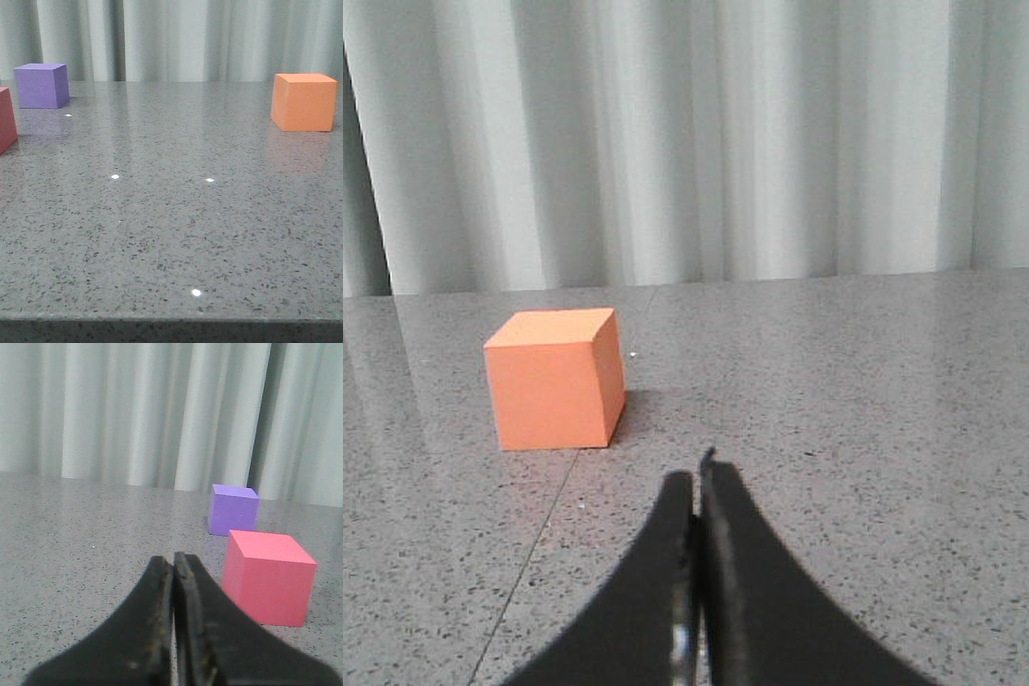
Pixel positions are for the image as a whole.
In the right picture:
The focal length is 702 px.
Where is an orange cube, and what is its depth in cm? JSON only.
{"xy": [552, 380], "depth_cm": 37.7}
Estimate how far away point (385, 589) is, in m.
0.284
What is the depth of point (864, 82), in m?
0.672
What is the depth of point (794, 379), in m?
0.458
